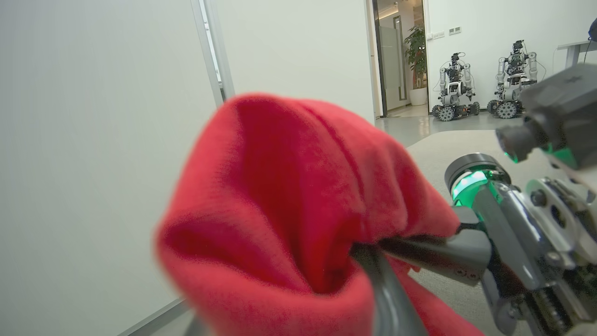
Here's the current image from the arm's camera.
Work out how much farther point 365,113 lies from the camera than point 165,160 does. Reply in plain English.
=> Taking point 165,160 as the reference, point 365,113 is farther away by 28.2 in.
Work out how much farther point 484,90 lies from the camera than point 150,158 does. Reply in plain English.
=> Taking point 150,158 as the reference, point 484,90 is farther away by 93.6 in.
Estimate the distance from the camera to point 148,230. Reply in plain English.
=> The photo places point 148,230 at a depth of 27.3 in.
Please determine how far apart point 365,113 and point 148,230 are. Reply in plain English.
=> Between point 365,113 and point 148,230, the distance is 49.7 in.
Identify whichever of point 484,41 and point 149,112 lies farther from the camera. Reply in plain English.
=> Of the pair point 484,41 and point 149,112, the one farther out is point 484,41.
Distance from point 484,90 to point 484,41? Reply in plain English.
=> Straight-line distance, point 484,41 to point 484,90: 25.3 in.
